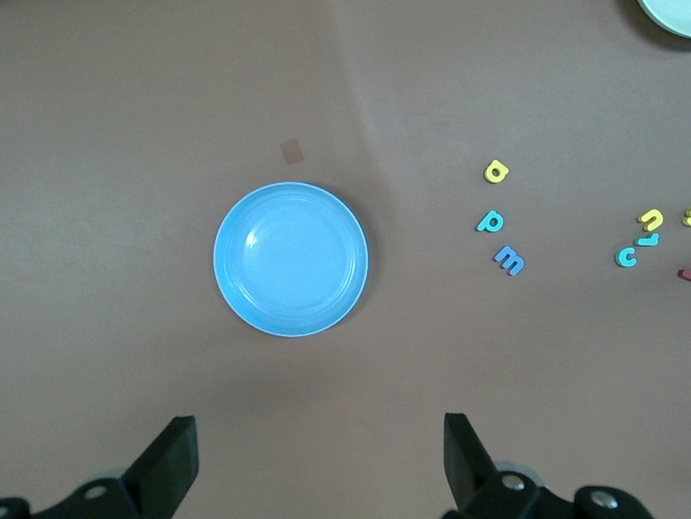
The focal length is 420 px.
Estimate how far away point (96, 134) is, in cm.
54.3
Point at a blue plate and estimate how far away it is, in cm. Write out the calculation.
Position in the image: (292, 258)
Edge pixels: (236, 204), (345, 313)
Apparent span = sqrt((345 - 236)**2 + (313 - 204)**2) = 154 px
True span ~ 19.7 cm
Depth = focal length * true span / apparent span = 420 * 19.7 / 154 = 53.7 cm
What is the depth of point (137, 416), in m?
0.59
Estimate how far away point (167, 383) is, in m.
0.58
